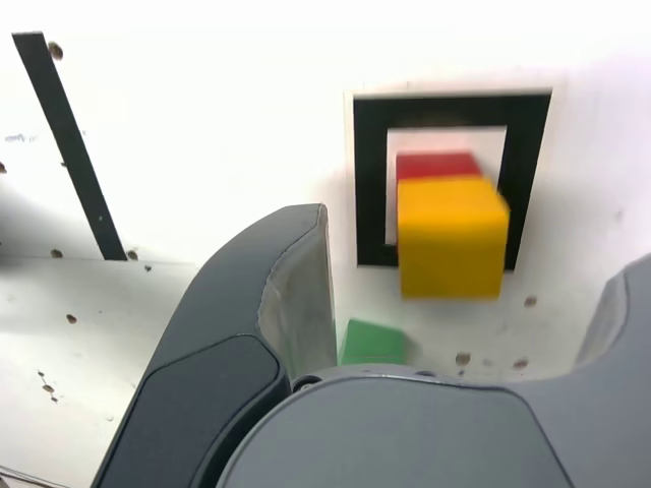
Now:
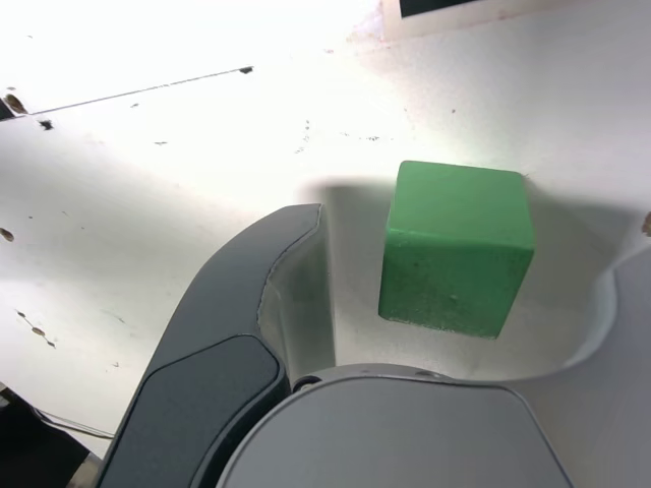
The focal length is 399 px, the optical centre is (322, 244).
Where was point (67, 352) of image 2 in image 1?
[67, 406]
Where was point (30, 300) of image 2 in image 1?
[58, 364]
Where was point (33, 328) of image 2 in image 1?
[44, 386]
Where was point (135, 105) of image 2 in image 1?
hidden
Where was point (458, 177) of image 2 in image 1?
[374, 332]
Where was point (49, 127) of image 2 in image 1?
[148, 269]
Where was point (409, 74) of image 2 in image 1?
[356, 285]
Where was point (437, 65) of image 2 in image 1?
[369, 284]
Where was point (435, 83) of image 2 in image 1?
[367, 291]
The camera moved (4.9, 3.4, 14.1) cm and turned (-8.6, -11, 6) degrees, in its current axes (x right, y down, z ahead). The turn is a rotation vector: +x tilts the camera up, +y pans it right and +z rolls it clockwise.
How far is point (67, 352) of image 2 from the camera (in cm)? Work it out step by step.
Same point in image 1: (67, 406)
Lens distortion: small
With the camera's turn undone = (67, 406) rotated by (8.6, 11, -6) degrees = (186, 347)
Parallax in x = 186 - 67 = 119 px
Pixels from centre = 186 - 322 = -136 px
Depth = (focal length * move right - pixels from centre * move ahead) / parallax = (399 * 4.9 - (-136) * 14.1) / 119 = (1955.1 - (-1917.6)) / 119 = 3872.7 / 119 = 32.5 cm
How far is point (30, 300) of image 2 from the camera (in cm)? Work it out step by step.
Same point in image 1: (58, 364)
Lens distortion: small
With the camera's turn undone = (58, 364) rotated by (8.6, 11, -6) degrees = (172, 313)
Parallax in x = 172 - 30 = 142 px
Pixels from centre = 172 - 322 = -150 px
Depth = (focal length * move right - pixels from centre * move ahead) / parallax = (399 * 4.9 - (-150) * 14.1) / 142 = (1955.1 - (-2115)) / 142 = 4070.1 / 142 = 28.7 cm
